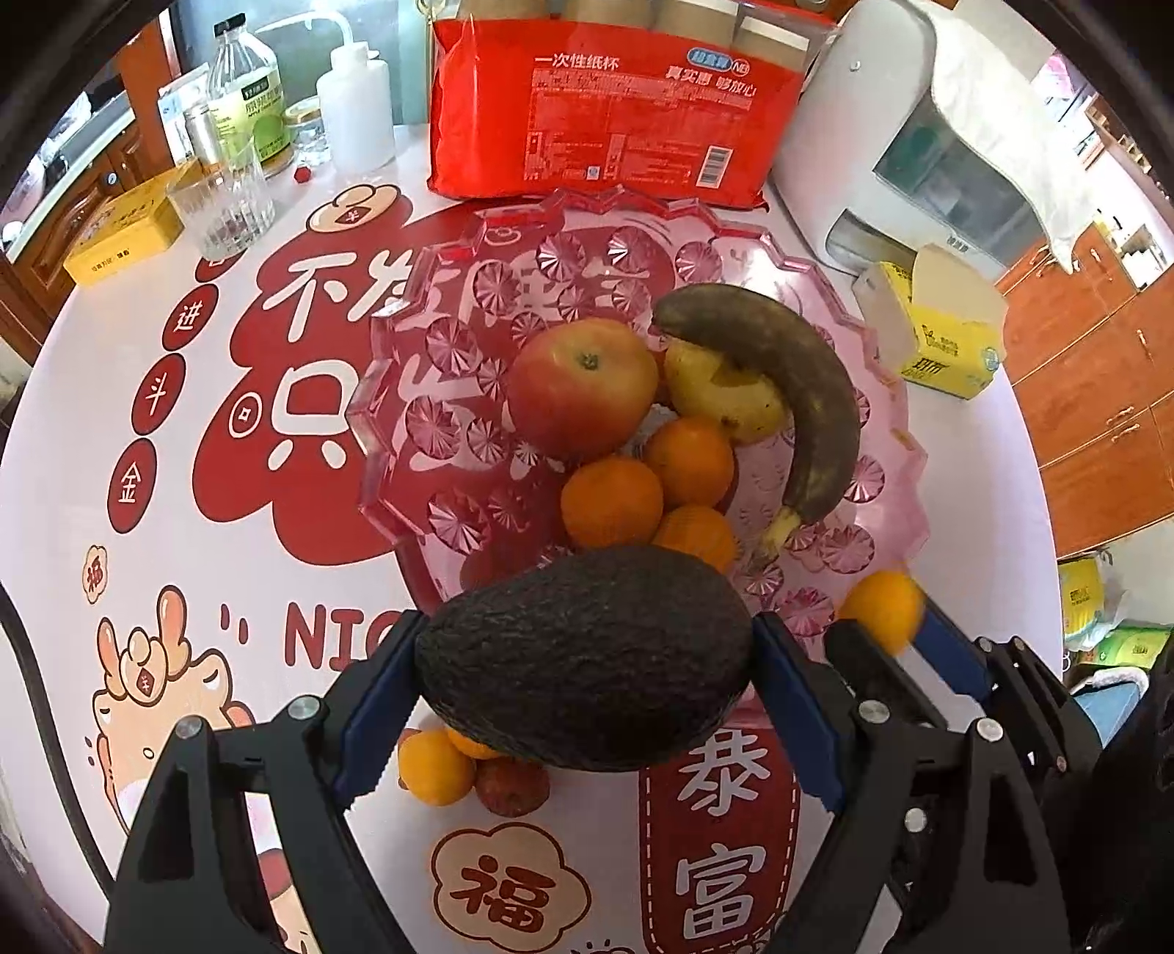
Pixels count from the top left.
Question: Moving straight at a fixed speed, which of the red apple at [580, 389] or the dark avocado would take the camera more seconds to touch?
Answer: the red apple

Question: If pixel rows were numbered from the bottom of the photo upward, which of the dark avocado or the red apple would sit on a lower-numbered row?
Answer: the dark avocado

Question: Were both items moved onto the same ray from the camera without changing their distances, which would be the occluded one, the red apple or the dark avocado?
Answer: the red apple

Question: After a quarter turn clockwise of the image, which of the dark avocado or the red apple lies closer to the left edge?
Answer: the dark avocado

